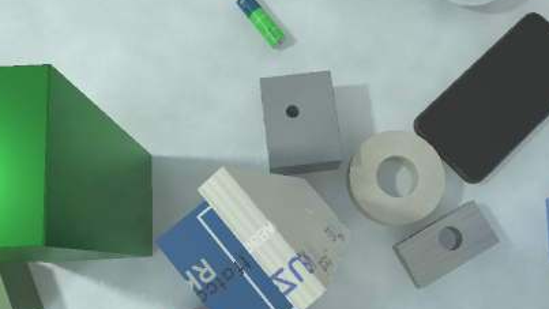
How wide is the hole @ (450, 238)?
1.8 centimeters
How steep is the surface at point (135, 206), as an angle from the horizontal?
90 deg
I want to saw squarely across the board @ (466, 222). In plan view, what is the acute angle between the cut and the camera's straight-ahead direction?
29 deg
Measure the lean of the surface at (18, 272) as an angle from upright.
0 deg
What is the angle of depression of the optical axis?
77 deg
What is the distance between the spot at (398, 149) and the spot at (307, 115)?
7.5 centimeters
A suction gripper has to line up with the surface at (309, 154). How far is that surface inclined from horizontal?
0 deg
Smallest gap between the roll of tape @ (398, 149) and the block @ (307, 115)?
0.8 centimeters
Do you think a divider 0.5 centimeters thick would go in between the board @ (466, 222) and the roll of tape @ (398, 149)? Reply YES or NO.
YES
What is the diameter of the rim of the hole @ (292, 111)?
1.0 centimeters
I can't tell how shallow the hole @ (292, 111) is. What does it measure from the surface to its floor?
1.6 centimeters
